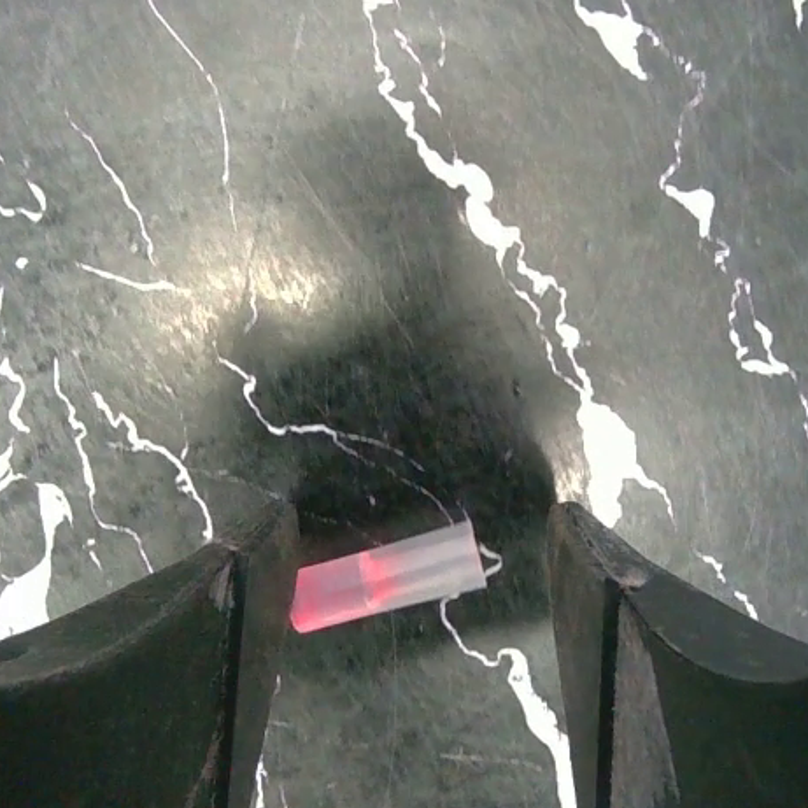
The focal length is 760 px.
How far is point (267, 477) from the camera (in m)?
0.15
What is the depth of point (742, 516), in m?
0.16
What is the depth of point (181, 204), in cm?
13.8
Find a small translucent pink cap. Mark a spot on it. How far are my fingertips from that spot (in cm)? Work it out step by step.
Where the fingertips would meet: at (418, 518), depth ≈ 14.9 cm
Small translucent pink cap: at (423, 568), depth ≈ 15.1 cm
Ahead = object depth - fingertip depth = 15.1 - 14.9 = 0.2 cm
Right of the fingertips ≈ 0.1 cm
Down from the fingertips ≈ 1.0 cm
Distance = sqrt(ahead^2 + right^2 + down^2) = sqrt(0.2^2 + 0.1^2 + 1.0^2) = 1.0 cm
